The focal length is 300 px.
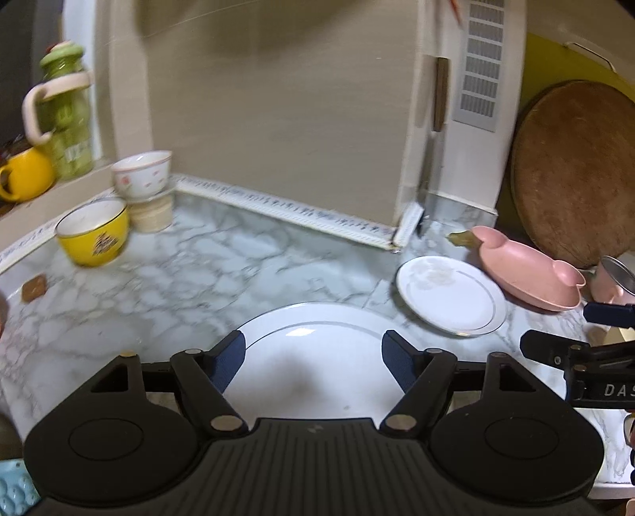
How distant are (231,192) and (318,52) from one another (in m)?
0.265

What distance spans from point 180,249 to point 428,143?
0.428 meters

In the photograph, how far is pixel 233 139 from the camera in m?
0.413

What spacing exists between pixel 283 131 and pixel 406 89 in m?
0.172

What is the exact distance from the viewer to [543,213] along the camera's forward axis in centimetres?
44.1

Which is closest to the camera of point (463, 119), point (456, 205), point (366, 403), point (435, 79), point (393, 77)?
point (366, 403)

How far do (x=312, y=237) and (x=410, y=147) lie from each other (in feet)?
0.594

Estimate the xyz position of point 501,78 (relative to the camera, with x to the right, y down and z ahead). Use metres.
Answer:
(0.330, -0.326, 0.369)

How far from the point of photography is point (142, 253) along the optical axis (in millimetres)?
428

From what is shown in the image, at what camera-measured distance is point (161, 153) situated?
0.472 meters

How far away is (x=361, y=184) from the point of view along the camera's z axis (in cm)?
35.6

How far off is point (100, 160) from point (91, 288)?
31.3 centimetres

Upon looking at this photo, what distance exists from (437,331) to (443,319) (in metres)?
0.021

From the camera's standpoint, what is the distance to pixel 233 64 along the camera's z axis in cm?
34.3

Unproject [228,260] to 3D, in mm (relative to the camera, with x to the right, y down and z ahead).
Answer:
(-124, -5, 422)

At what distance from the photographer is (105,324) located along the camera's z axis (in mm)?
298

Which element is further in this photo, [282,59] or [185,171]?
[185,171]

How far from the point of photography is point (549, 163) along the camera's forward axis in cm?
38.7

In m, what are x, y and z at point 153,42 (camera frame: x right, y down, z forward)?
(-0.299, -0.413, 0.375)

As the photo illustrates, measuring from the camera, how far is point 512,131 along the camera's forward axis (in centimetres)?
41.0

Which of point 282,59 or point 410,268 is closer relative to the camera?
point 282,59

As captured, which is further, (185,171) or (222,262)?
(185,171)

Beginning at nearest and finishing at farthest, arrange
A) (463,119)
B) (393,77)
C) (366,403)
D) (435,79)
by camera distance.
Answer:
(366,403), (393,77), (435,79), (463,119)
